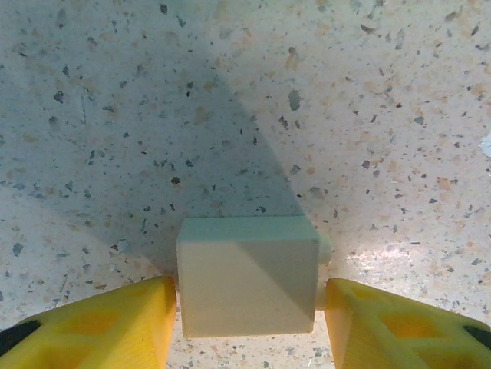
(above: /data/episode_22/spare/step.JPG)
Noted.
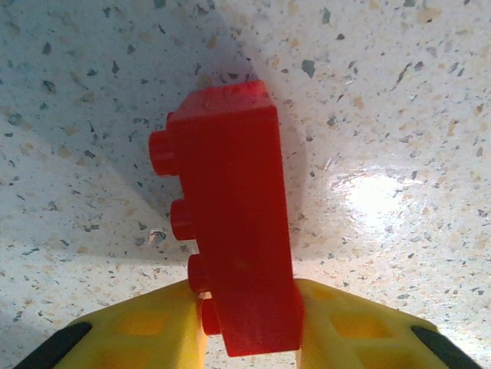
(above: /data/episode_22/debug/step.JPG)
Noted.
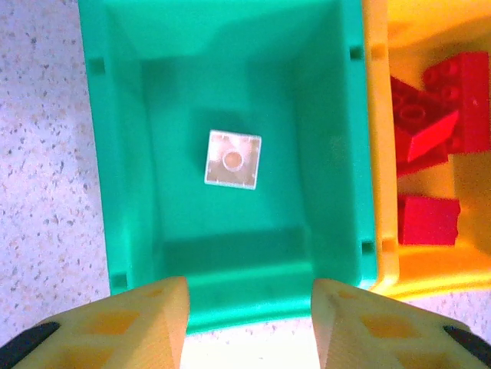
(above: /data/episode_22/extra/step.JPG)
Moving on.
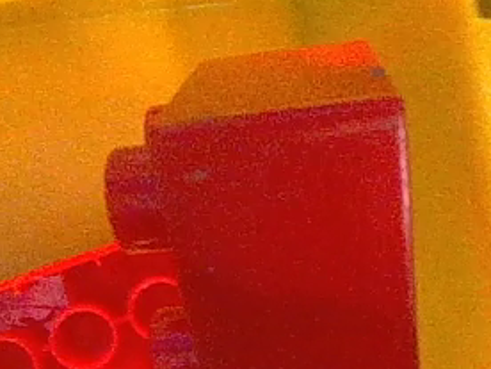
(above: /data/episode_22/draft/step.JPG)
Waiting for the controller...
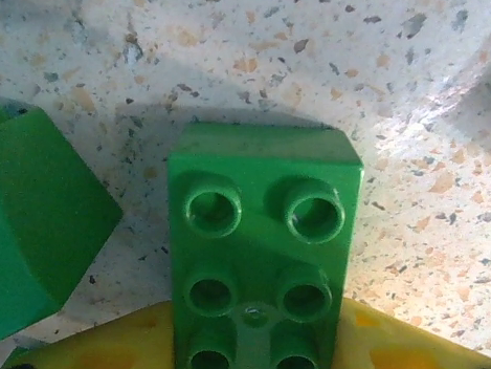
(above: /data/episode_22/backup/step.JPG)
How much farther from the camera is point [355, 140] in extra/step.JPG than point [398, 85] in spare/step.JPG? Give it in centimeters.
5.1 cm.
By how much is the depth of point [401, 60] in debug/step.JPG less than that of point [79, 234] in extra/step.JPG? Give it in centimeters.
12.2 cm.
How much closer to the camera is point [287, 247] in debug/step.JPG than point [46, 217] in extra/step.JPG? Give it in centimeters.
12.7 cm.
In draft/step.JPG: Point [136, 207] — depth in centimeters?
6.5 cm.
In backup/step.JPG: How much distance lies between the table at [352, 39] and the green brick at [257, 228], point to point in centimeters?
3.9 cm.
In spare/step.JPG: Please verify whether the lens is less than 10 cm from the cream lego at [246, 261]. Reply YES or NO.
YES.
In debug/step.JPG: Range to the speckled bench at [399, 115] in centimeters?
8.1 cm.
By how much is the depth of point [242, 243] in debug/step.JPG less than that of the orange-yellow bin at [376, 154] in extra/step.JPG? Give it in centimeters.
7.0 cm.
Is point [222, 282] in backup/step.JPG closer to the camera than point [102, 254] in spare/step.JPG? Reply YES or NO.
YES.
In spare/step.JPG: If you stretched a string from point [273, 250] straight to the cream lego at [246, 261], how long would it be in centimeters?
0.8 cm.
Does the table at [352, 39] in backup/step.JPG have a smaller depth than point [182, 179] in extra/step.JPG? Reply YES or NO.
YES.
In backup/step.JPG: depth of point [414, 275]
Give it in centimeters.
9.4 cm.
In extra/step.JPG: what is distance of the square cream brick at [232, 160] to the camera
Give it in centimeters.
18.3 cm.
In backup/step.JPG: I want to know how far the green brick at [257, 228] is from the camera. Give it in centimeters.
6.8 cm.
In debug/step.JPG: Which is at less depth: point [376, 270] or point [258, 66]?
Point [258, 66].
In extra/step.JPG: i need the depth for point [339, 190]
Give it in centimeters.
15.1 cm.
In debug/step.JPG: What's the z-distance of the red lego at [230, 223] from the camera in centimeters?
6.4 cm.
